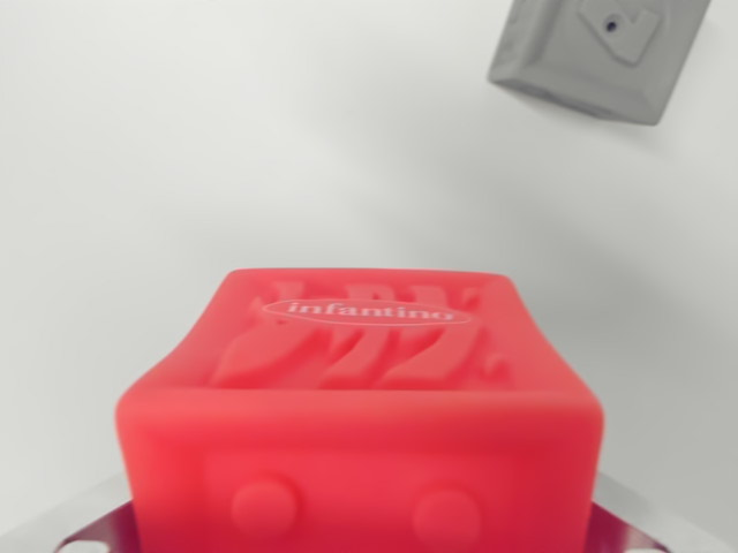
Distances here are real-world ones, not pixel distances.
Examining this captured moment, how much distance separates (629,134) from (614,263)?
0.189 ft

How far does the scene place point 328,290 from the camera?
0.336 ft

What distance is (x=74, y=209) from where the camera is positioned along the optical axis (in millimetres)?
264

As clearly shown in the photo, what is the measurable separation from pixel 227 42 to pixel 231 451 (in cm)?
21.5

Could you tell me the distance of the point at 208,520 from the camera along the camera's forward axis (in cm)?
7.3

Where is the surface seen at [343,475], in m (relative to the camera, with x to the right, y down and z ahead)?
(-0.004, 0.024, 0.071)

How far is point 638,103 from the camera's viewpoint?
202mm

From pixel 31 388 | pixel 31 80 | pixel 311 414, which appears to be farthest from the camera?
pixel 31 388

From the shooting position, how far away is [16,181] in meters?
0.26

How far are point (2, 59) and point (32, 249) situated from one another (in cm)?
8.2

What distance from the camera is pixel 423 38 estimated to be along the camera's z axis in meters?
0.24

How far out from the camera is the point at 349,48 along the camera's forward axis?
0.24 m

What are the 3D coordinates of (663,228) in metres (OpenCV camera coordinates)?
(0.129, -0.023, 0.265)

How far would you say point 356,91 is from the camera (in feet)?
0.82

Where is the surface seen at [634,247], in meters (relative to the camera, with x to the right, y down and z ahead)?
(0.117, -0.014, 0.268)

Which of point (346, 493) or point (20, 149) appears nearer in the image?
point (346, 493)

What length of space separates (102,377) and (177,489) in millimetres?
243

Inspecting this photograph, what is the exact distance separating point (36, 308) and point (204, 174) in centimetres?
10.5

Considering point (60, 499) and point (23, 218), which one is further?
point (60, 499)

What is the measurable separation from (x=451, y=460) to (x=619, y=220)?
8.79 inches

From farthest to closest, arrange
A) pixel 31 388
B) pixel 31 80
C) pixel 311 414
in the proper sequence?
1. pixel 31 388
2. pixel 31 80
3. pixel 311 414

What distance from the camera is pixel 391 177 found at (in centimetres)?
26.0

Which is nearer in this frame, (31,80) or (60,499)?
(31,80)
